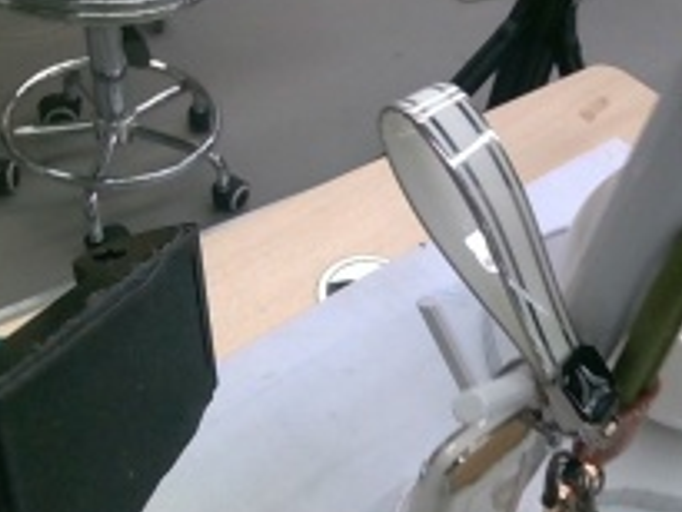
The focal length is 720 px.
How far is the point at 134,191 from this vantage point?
4.210 feet

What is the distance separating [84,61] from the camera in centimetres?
126.2

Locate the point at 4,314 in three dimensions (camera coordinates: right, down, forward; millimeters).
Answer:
(-451, 77, 1104)

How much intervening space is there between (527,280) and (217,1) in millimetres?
1731

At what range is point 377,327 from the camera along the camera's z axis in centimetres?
35.9

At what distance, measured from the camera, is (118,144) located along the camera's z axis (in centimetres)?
119.4

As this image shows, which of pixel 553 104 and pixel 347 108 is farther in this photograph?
pixel 347 108

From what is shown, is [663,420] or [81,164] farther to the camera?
[81,164]

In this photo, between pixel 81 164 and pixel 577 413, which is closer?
pixel 577 413

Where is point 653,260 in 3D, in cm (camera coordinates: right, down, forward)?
(6.8, 0.1, 14.9)

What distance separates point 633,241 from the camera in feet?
0.486

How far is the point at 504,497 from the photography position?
8.10 inches

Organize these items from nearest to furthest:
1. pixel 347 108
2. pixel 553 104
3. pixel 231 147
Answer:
1. pixel 553 104
2. pixel 231 147
3. pixel 347 108

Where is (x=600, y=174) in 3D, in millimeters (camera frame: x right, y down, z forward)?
(178, -56, 474)

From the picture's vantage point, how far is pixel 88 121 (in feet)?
4.101

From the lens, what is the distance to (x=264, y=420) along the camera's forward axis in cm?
32.1

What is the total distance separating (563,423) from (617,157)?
1.191ft

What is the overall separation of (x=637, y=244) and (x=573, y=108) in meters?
0.428

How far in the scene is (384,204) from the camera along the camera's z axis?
448 mm

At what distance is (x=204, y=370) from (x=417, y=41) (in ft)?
5.745

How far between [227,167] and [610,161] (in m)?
0.964

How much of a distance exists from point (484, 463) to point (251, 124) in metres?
1.325

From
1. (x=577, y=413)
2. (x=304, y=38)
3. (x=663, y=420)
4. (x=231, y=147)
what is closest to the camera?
(x=577, y=413)
